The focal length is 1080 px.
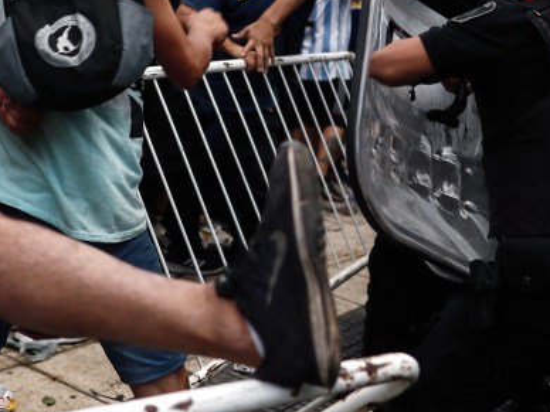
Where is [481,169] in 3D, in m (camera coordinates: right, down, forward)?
(0.71, -0.13, 3.91)

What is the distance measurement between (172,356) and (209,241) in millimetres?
3894

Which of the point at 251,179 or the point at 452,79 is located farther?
the point at 251,179

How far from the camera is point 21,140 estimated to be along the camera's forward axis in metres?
2.82

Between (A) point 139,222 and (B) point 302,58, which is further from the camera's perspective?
(B) point 302,58

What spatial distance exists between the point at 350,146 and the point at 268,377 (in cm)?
163

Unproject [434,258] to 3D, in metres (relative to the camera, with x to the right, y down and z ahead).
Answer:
(0.47, 0.15, 3.38)

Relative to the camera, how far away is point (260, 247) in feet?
5.82

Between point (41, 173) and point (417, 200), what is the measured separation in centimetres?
133

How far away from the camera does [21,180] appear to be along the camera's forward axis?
2833mm

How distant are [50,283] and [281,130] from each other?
12.5 ft

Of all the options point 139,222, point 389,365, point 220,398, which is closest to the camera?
point 220,398

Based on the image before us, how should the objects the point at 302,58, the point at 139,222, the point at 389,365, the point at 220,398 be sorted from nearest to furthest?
the point at 220,398 < the point at 389,365 < the point at 139,222 < the point at 302,58

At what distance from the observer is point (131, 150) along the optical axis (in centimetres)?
296

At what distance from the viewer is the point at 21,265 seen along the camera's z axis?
70.0 inches

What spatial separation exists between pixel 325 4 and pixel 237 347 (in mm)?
6490

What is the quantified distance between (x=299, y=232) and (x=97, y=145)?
1251mm

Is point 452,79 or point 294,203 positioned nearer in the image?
point 294,203

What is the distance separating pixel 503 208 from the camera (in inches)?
119

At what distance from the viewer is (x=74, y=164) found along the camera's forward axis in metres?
2.82

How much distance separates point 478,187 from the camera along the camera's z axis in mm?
3888

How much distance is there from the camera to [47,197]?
282cm

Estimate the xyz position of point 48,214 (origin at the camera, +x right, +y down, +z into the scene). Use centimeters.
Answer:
(-59, 3, 281)
